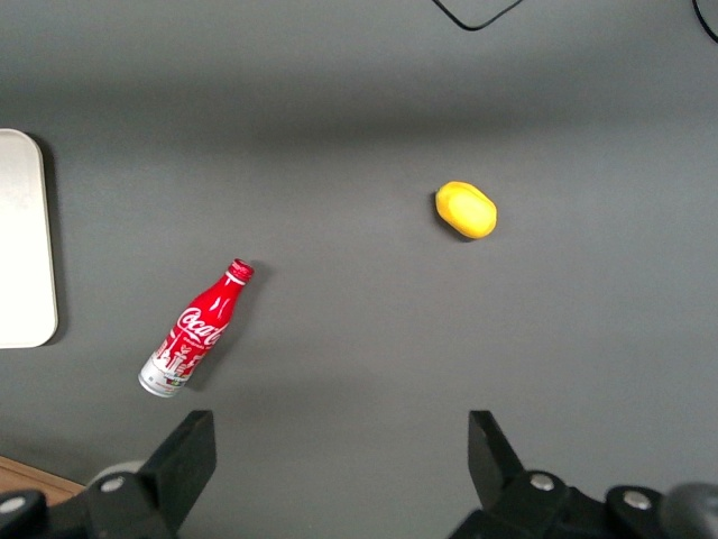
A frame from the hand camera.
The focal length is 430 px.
Give the depth of the surface at (386, 464) relative to the camera. Answer: About 594 mm
Measure the surface at (135, 474) to the surface at (511, 238), straight line. Answer: About 537 mm
Estimate the camera's range to the surface at (135, 474). Answer: About 107 mm
Give an estimate of the distance between the surface at (134, 464) and the surface at (302, 521). Answer: About 241 mm
the camera and the surface at (134, 464) less than 1000 mm apart? Answer: Yes
distance from camera to the surface at (205, 265)? Answer: About 556 mm
Could you estimate how far the surface at (511, 238) is from the camera? Answer: About 572 mm
Distance of the surface at (113, 172) from the lens? Answer: About 540 mm
